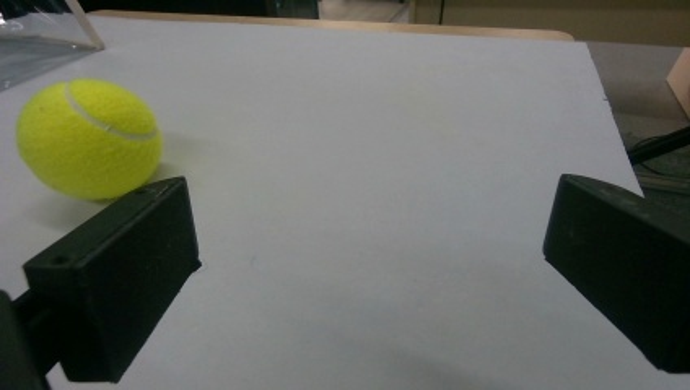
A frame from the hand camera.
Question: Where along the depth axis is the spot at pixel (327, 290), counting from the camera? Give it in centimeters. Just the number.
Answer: 15.4

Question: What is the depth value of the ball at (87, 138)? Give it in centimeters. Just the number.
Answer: 17.1

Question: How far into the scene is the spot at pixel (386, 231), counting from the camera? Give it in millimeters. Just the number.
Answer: 176

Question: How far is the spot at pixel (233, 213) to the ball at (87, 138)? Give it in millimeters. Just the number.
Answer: 78

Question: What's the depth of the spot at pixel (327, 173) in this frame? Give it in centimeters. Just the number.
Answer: 21.3

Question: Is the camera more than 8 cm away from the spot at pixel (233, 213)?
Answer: Yes.

